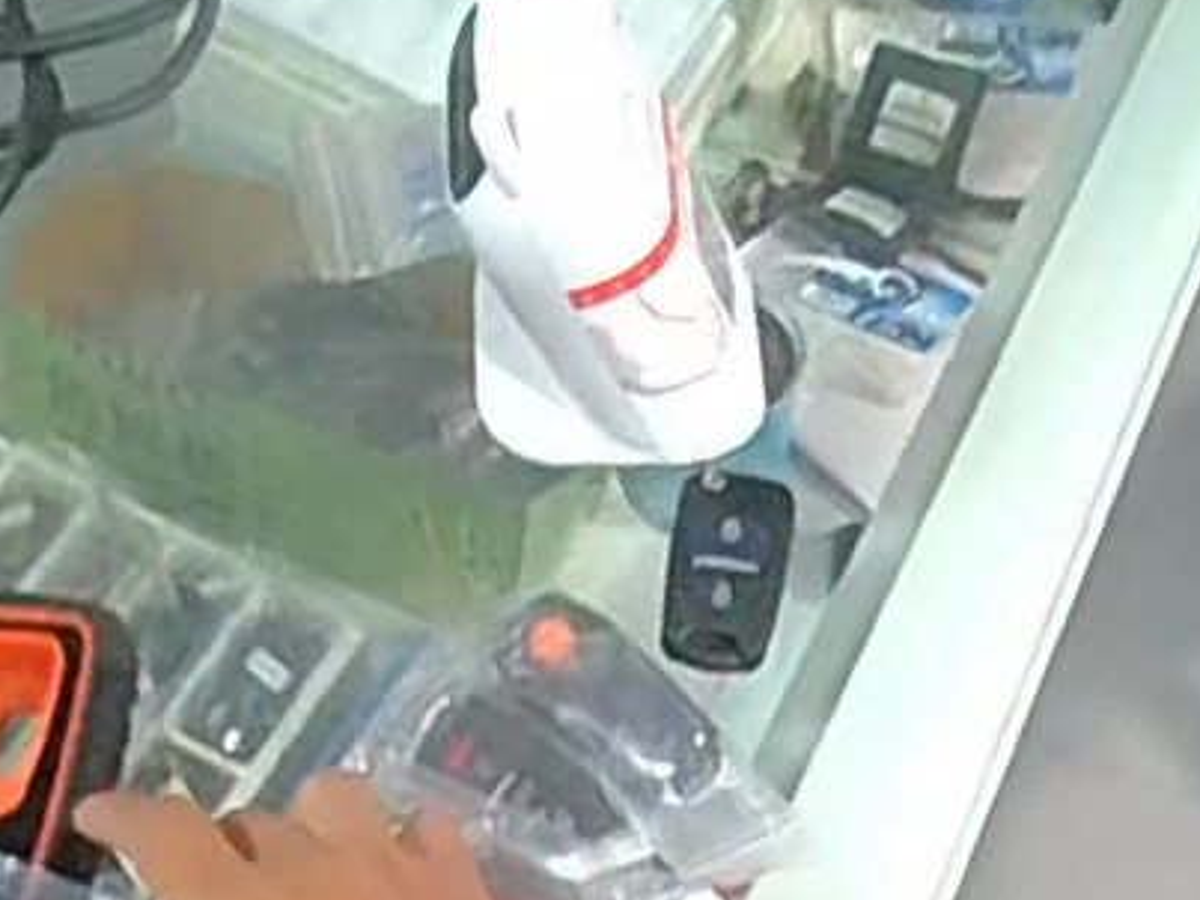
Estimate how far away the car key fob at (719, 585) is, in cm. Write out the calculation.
Endpoints: (742, 472), (709, 675)
True size ≈ 5.9 cm
Apparent size = √((742 − 709)² + (675 − 472)²) = 206 px
Focal length ≈ 1800 px
Distance from the camera = focal length × true size ÷ apparent size = 1800 × 5.9 ÷ 206 = 51.6 cm
